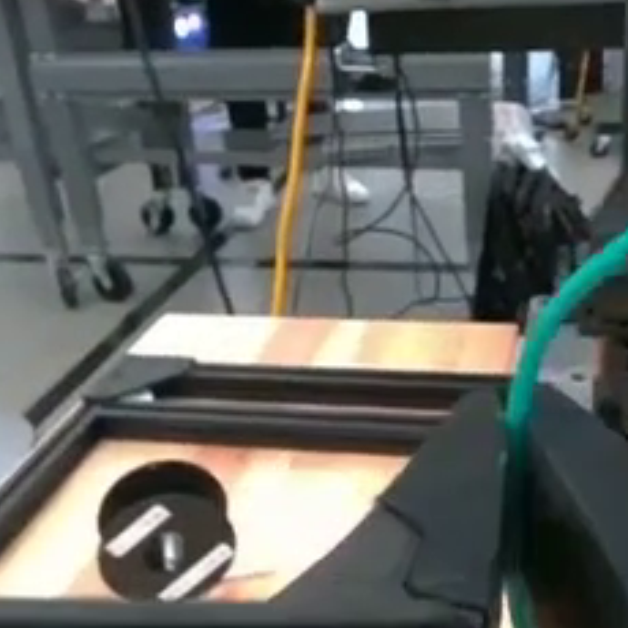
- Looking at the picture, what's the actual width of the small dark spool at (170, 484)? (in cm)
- 7.0 centimetres
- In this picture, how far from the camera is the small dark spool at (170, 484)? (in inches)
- 18.1 inches
